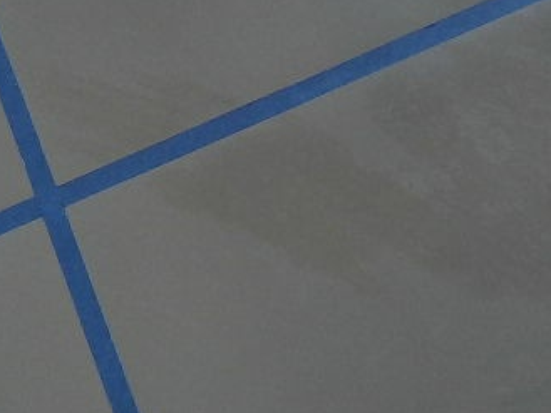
- The spot at (335,4) — depth?
A) 12.6 cm B) 21.1 cm C) 35.4 cm
- C
- Straight-line distance, the spot at (203,179) to the spot at (168,410)?
A) 15.1 cm B) 6.3 cm C) 9.8 cm
- C
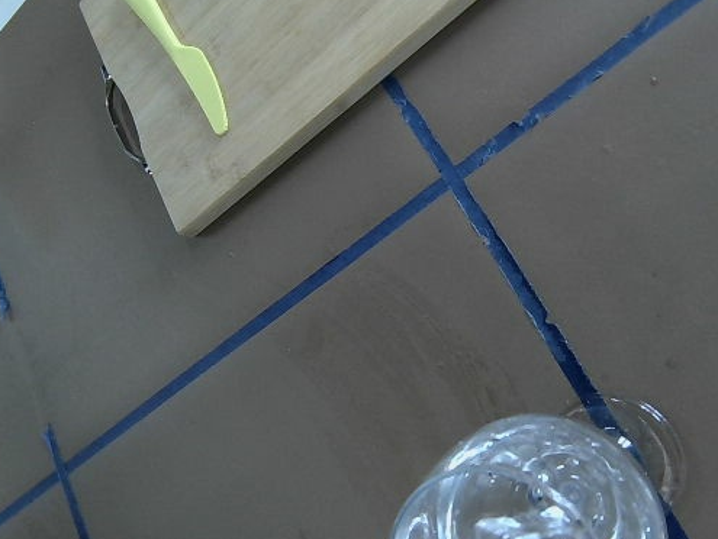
- The spot at (95,110) — depth?
A) 102.8 cm B) 17.5 cm C) 31.6 cm D) 57.0 cm
- D
- Straight-line distance, the spot at (669,368) to the spot at (23,416)?
A) 51.6 cm B) 111.4 cm C) 240.6 cm D) 519.6 cm
- A
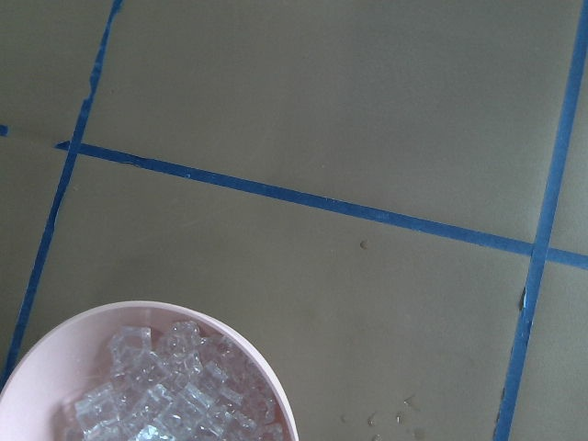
- The spot at (67,156) — depth?
A) 83.4 cm B) 38.7 cm
- B
- Straight-line distance, the spot at (27,192) to the spot at (548,393)?
A) 46.8 cm B) 138.6 cm C) 96.5 cm D) 67.2 cm
- A
